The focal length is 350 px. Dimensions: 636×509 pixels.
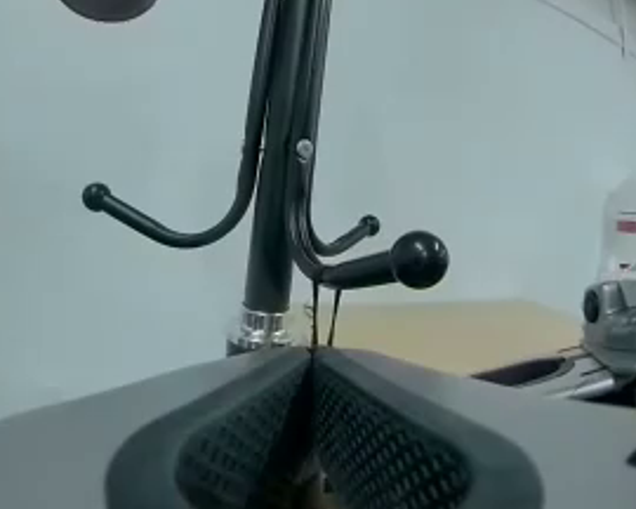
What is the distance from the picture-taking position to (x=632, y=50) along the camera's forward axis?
5.427 feet

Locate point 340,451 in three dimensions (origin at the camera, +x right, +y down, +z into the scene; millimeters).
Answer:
(6, 56, 98)

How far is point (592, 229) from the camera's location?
5.374 feet

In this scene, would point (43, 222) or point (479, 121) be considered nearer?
point (43, 222)

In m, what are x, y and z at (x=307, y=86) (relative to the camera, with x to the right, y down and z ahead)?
(-0.007, -0.113, 0.222)

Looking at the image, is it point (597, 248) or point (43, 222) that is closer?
point (43, 222)

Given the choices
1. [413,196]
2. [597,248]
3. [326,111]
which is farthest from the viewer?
[597,248]

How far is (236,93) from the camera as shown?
994mm

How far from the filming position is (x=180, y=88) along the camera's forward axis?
3.085ft

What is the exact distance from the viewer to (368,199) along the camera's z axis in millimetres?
1197

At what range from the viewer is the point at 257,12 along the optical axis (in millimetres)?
966

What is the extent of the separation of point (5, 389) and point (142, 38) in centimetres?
120.5

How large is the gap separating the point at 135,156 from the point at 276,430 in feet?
3.40

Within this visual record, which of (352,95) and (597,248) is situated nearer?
(352,95)

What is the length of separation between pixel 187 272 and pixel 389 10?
116.9 cm

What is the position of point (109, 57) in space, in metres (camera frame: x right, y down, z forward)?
(-0.627, -0.561, 0.857)

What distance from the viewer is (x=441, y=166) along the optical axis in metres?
1.27

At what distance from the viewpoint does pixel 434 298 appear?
1.35 metres

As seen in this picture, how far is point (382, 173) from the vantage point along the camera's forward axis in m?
1.20

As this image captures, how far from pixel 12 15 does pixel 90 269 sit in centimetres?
84.1

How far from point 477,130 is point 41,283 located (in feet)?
5.34

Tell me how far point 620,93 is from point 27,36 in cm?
289.3

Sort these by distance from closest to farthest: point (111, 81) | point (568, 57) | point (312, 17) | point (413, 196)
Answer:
point (312, 17), point (111, 81), point (413, 196), point (568, 57)
